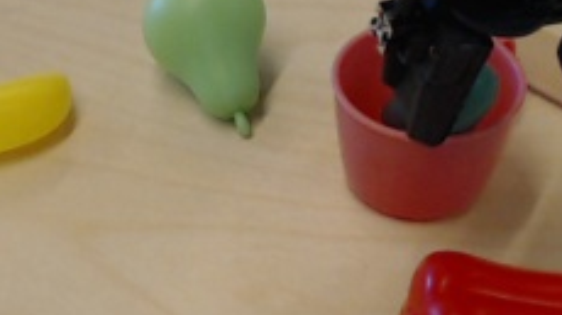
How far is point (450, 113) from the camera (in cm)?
40.2
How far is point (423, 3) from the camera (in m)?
0.38
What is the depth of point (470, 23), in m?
0.38
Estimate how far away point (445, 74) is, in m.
0.38
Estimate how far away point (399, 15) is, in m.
0.38
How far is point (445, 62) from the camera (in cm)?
37.7
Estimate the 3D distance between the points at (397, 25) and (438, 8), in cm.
1.1
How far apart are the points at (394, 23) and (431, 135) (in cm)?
4.5
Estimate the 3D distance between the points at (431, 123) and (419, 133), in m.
0.006
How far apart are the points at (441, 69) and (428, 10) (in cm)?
1.5
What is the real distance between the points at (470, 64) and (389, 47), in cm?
2.1
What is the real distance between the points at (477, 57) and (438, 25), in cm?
1.4
